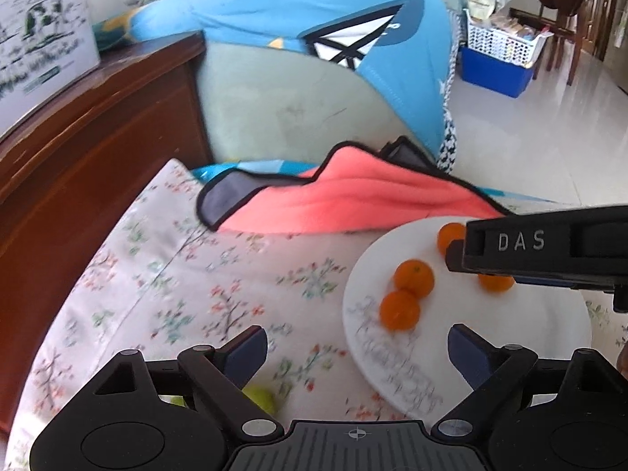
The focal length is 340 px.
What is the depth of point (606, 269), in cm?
7.5
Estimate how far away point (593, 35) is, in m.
2.871
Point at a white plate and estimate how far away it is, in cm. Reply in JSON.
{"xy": [408, 367], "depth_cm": 22.1}
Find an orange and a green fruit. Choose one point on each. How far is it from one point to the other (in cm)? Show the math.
Orange: at (398, 306), depth: about 23.3 cm
Green fruit: at (261, 395), depth: about 19.1 cm
Gap in the image plane: about 10.3 cm
Depth gap = 23.3 - 19.1 = 4.2 cm
Total distance = sqrt(gap in the image plane^2 + depth gap^2) = sqrt(10.3^2 + 4.2^2) = 11.1 cm
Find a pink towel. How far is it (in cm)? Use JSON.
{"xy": [358, 191], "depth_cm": 32.3}
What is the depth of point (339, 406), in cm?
20.8
